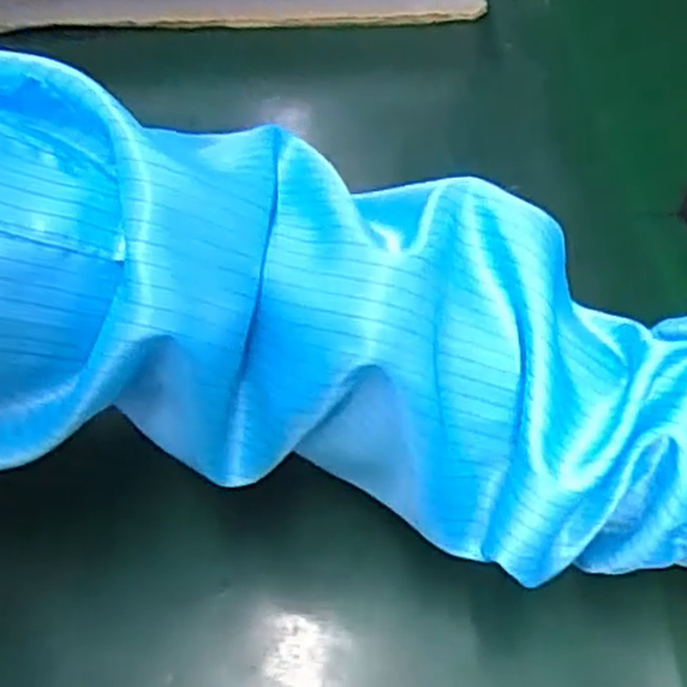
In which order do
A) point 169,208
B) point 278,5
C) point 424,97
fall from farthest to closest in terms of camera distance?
point 424,97 > point 278,5 > point 169,208

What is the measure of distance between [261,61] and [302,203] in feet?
1.023

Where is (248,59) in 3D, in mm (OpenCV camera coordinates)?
(-60, -180, 548)

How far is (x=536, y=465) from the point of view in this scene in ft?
0.840

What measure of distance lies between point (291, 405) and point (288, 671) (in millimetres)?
112

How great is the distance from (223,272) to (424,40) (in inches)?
14.14

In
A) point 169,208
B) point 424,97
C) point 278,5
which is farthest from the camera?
point 424,97

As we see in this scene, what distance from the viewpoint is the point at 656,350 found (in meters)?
0.265

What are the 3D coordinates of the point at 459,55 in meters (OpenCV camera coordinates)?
(0.075, -0.186, 0.557)

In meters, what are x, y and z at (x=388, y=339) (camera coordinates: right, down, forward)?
(0.013, -0.001, 0.248)

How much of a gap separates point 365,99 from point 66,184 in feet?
1.218

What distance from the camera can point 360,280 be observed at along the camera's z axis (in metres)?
0.251

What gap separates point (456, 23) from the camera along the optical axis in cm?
53.8

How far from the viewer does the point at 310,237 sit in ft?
0.860

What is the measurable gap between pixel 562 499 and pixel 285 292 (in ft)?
0.334

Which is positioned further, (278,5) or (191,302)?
(278,5)

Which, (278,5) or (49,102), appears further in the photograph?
(278,5)

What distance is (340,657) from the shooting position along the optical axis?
1.049ft

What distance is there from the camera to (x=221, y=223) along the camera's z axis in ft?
0.806

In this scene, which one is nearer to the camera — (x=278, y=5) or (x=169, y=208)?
(x=169, y=208)

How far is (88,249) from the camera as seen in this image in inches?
9.49

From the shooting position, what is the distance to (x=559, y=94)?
22.34 inches
